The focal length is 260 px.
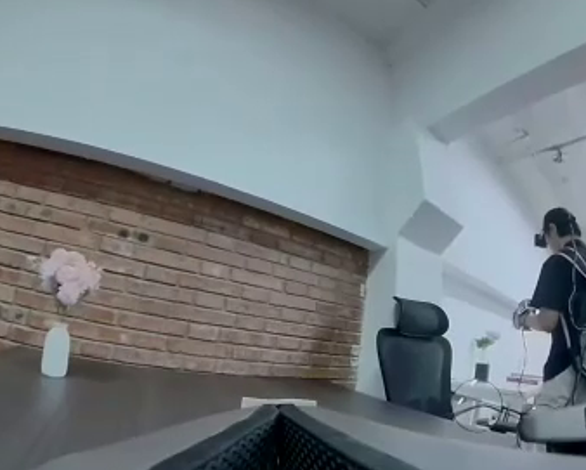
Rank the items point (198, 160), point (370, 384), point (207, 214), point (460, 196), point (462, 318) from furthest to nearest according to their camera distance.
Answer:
point (460, 196)
point (462, 318)
point (370, 384)
point (207, 214)
point (198, 160)

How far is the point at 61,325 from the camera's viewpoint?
0.465 meters

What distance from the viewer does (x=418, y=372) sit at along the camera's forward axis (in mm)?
955

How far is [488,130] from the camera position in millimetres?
2445

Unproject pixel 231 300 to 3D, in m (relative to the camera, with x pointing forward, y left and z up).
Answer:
(0.958, 0.236, -0.251)

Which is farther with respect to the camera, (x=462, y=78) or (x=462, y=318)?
(x=462, y=318)

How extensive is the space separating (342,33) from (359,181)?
4.014ft

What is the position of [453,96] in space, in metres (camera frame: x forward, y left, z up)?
(1.306, -0.899, 0.798)

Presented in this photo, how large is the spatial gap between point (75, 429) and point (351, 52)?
220.1cm

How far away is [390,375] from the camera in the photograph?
34.49 inches

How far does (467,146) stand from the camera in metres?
2.319

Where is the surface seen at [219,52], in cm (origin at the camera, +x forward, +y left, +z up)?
(107.1, 31.9, 84.5)

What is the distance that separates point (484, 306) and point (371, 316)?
161.2cm

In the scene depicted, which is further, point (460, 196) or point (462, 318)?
point (460, 196)

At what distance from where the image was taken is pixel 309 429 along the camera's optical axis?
0.264 ft

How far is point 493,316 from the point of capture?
2.092 meters

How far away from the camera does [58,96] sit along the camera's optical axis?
0.677 metres

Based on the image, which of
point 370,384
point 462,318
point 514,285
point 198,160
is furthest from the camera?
point 514,285

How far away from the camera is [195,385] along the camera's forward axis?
0.652m

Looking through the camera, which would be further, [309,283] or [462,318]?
[462,318]

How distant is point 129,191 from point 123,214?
0.090 metres

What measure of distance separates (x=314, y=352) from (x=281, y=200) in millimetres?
679

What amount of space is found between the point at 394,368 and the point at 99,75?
1.584 meters
